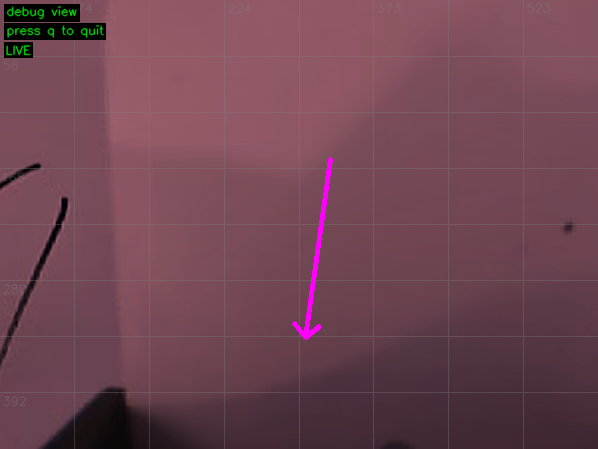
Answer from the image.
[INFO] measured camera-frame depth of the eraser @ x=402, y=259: 0.101 m
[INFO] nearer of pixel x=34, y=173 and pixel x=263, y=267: pixel x=263, y=267
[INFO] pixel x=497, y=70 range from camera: 0.095 m
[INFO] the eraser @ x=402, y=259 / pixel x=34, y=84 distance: 0.327 m
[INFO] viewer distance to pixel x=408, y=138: 0.098 m
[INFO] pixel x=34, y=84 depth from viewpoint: 0.401 m
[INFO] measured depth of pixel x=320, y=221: 0.101 m
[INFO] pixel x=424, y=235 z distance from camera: 0.100 m
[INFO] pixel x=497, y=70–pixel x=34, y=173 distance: 0.325 m
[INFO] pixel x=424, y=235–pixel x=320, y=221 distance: 0.011 m
